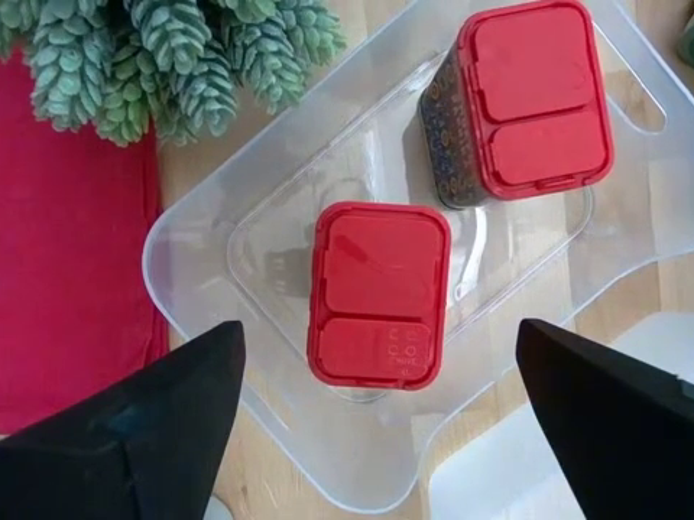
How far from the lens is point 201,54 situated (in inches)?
5.23

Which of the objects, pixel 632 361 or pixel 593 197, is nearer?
pixel 632 361

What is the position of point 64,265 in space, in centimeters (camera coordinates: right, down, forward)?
(-14.7, 0.3, 23.9)

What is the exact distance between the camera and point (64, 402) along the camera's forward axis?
0.242m

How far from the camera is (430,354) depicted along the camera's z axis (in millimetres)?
169

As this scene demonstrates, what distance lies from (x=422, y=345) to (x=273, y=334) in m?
0.111

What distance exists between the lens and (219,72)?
5.54 inches

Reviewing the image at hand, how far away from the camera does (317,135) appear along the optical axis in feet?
0.816

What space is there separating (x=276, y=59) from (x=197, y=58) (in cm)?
2.4

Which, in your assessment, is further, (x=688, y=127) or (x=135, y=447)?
(x=688, y=127)

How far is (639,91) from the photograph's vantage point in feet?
0.829

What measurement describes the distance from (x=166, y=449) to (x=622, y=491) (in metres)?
0.071

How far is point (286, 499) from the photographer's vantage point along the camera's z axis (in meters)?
0.260

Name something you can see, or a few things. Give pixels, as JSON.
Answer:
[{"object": "clear tray", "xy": [687, 172]}]

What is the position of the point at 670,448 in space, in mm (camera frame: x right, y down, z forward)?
(44, 26, 64)

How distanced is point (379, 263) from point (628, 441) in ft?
0.335

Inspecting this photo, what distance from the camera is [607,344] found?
26.1cm

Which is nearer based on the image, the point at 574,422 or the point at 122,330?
the point at 574,422
